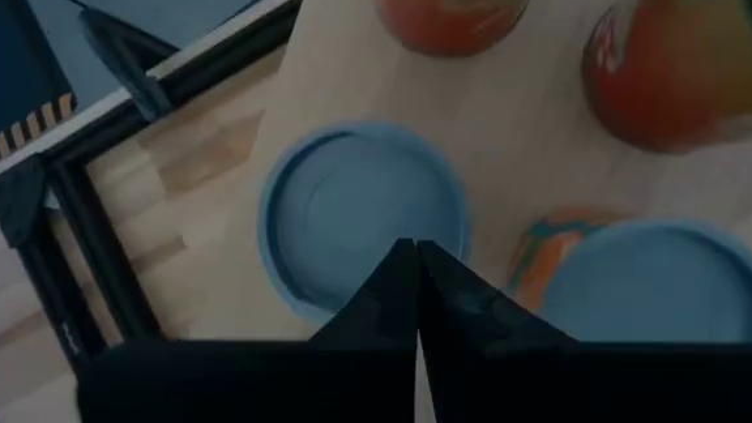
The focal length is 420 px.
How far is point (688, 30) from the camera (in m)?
0.101
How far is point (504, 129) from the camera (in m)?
0.170
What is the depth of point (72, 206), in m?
0.342
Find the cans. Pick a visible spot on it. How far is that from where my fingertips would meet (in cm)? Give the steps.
Where the fingertips would meet: pixel (423, 265), depth ≈ 11.0 cm
Cans: pixel (362, 216), depth ≈ 12.1 cm
Forward = object depth - fingertip depth = 12.1 - 11.0 = 1.1 cm
Right of the fingertips ≈ -1.6 cm
Down from the fingertips ≈ -1.2 cm
Total distance = sqrt(forward^2 + right^2 + down^2) = sqrt(1.1^2 + (-1.6)^2 + (-1.2)^2) = 2.3 cm
